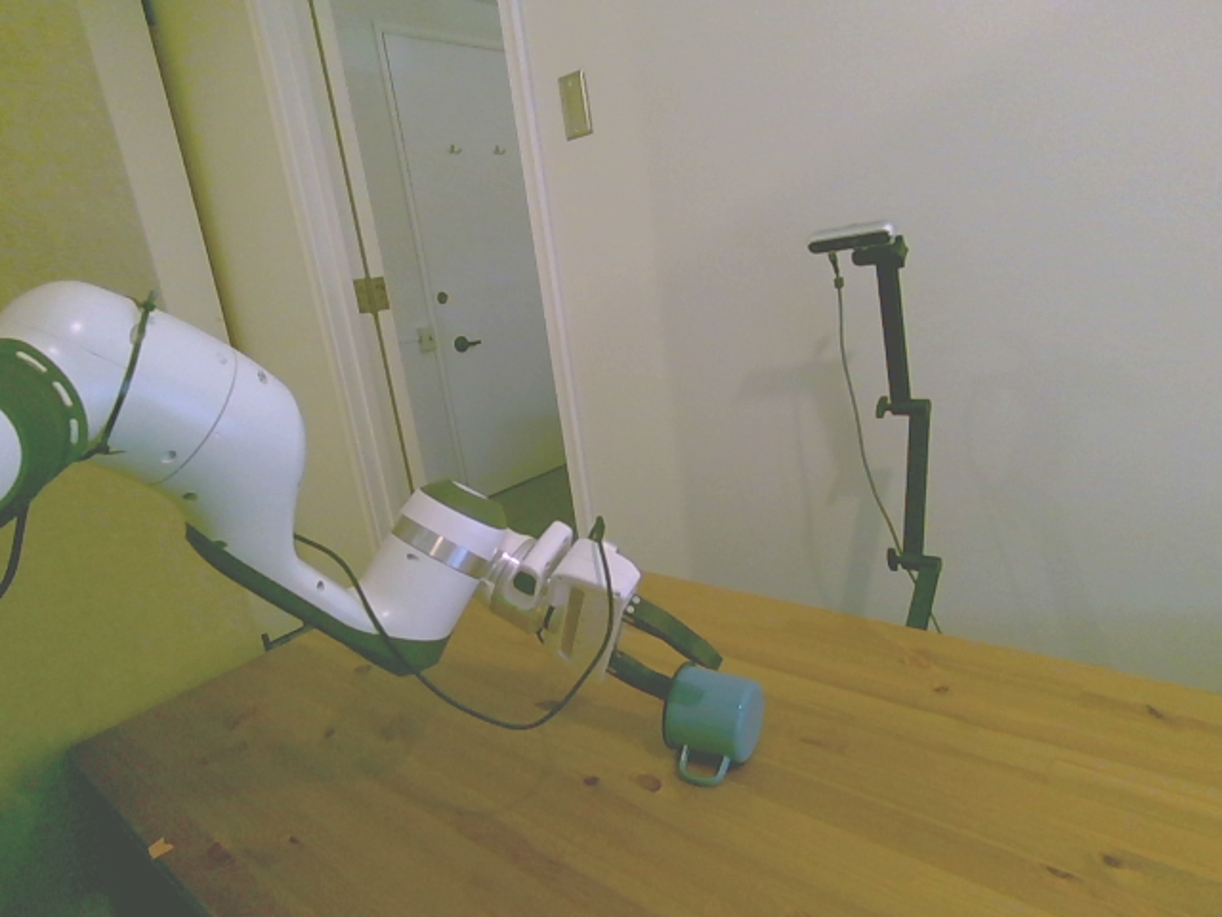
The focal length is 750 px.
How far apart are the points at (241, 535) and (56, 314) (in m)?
0.181
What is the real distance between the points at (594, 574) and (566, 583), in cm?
4.1
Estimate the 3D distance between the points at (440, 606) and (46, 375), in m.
0.349
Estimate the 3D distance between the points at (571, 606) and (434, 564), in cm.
14.8
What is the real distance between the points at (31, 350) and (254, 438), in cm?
13.6
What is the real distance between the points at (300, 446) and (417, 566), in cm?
16.4
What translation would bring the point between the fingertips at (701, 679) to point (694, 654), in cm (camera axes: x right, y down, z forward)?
-1.2, -3.4, -3.9
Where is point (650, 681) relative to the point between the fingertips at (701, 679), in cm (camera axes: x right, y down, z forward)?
-4.8, 1.2, 3.5
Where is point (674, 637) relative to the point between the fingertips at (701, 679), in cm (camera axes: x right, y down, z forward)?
-2.9, -4.9, -3.5
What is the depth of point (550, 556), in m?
0.699
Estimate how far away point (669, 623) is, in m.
0.703
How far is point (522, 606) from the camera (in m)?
0.729
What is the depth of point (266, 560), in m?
0.554
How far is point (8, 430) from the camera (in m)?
0.363
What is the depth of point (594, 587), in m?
0.683
